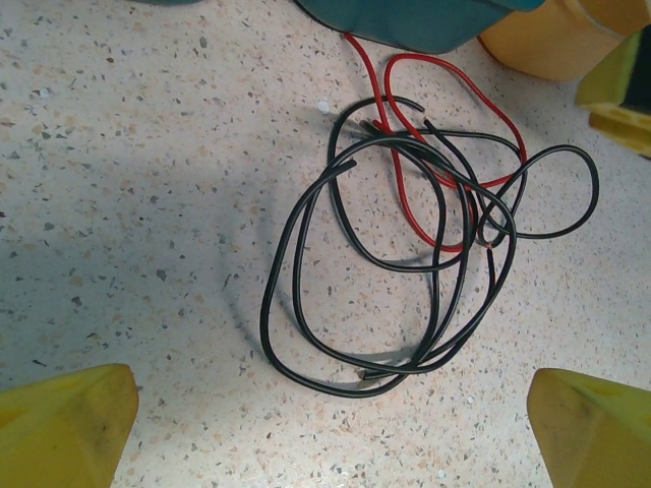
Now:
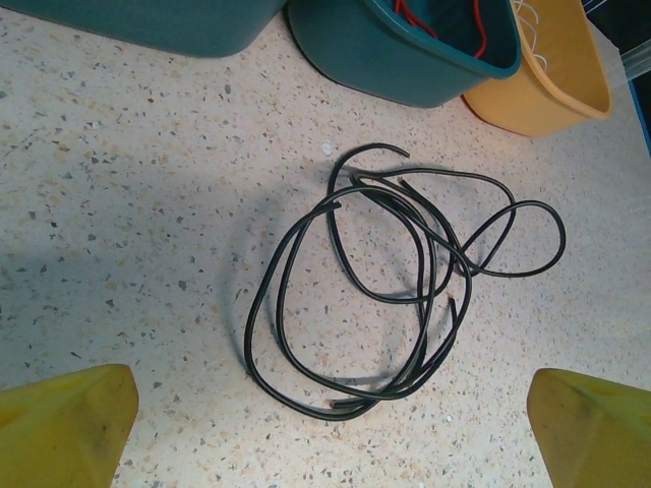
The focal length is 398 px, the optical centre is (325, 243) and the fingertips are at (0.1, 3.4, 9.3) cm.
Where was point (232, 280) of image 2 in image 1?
[219, 264]
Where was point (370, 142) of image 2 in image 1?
[374, 96]
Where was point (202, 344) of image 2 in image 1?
[188, 339]
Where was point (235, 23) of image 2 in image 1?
out of view
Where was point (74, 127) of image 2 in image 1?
[18, 97]
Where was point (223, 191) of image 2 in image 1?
[203, 163]
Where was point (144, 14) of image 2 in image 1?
out of view
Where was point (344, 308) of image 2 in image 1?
[350, 288]
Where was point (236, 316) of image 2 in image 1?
[226, 305]
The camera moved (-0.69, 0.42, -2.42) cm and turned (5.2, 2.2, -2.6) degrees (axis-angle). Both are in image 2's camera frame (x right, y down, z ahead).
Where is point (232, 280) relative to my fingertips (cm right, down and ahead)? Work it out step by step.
Same point in image 1: (219, 264)
Lens distortion: small
With the camera's turn undone = (219, 264) rotated by (-5.2, -2.2, 2.6) degrees = (200, 296)
Disparity in x = 200 - 232 = -32 px
Pixels from centre = 200 - 325 = -125 px
Depth = (focal length · move right - pixels from centre · move ahead) / disparity = (398 · (-0.69) - (-125) · (-2.42)) / (-32) = (-274.62 - 302.5) / (-32) = -577.12 / (-32) = 18.0 cm
Right of the camera = (x - centre x) · depth / focal length = (232 - 325) · 18.0 / 398 = -4.2 cm
Down from the camera = (y - centre y) · depth / focal length = (280 - 243) · 18.0 / 398 = 1.7 cm
From the fingertips = (right, down, depth) - fingertips = (-4.2, 1.7, 18.0) - (0.1, 3.4, 9.3) = (-4.3, -1.7, 8.7) cm
If I closed now, would that point be between the fingertips? no
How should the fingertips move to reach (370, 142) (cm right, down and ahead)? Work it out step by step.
Same point in image 1: (374, 96)
Lens distortion: small
With the camera's turn undone = (374, 96) rotated by (-5.2, -2.2, 2.6) degrees = (363, 138)
Disparity in x = 363 - 370 = -7 px, too small to triangulate
Depth ≈ 25.6 cm
Right of the camera = (x - centre x) · depth / focal length = (370 - 325) · 25.6 / 398 = 2.9 cm
Down from the camera = (y - centre y) · depth / focal length = (142 - 243) · 25.6 / 398 = -6.5 cm
From the fingertips = (right, down, depth) - fingertips = (2.9, -6.5, 25.6) - (0.1, 3.4, 9.3) = (2.8, -9.9, 16.3) cm
If I closed now, would that point be between the fingertips? no
